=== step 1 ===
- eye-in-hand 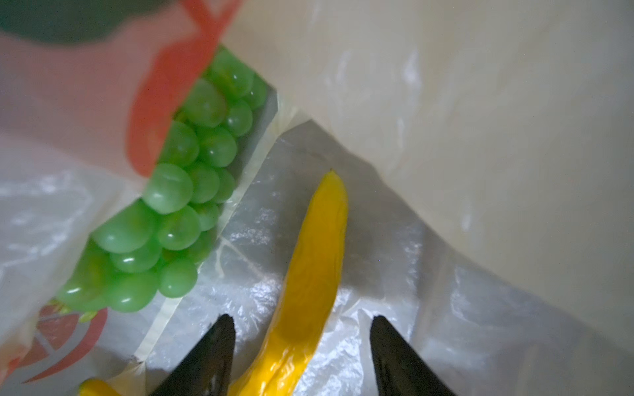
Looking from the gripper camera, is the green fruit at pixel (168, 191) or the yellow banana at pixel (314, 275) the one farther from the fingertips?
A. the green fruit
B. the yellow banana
A
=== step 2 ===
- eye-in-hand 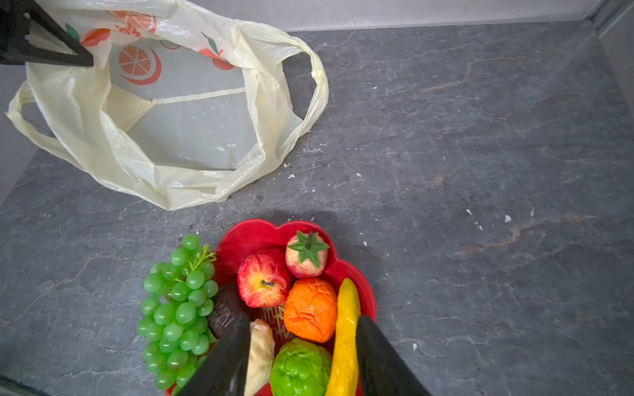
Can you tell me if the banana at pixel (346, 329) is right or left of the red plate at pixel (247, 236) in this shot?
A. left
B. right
B
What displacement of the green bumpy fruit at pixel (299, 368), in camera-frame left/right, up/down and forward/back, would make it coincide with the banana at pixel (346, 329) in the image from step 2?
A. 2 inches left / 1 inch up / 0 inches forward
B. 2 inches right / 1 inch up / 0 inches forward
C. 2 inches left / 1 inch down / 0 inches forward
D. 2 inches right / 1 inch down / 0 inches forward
B
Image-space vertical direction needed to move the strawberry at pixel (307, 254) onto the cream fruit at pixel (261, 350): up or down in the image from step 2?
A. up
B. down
B
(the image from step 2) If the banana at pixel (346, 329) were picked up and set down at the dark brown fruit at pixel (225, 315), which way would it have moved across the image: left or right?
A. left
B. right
A
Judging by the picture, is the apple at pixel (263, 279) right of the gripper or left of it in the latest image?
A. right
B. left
B
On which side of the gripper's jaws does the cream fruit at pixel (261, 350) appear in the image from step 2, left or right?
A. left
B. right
A
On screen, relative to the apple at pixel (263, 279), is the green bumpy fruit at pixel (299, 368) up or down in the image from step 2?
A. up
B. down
B
